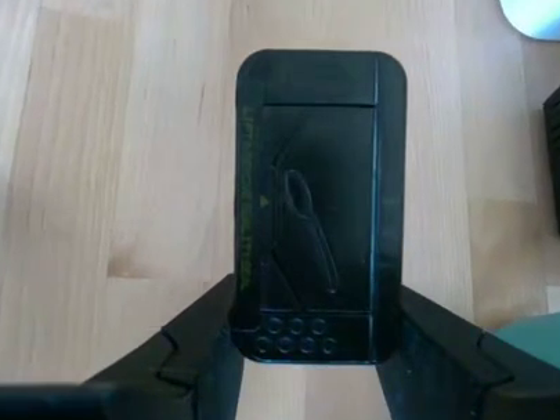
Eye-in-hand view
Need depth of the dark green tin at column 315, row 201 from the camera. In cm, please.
8.0
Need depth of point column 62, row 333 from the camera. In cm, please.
18.9
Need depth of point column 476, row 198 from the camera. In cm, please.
25.7
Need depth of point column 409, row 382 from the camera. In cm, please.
8.2
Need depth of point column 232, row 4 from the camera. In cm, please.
24.6
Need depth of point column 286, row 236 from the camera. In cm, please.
8.0
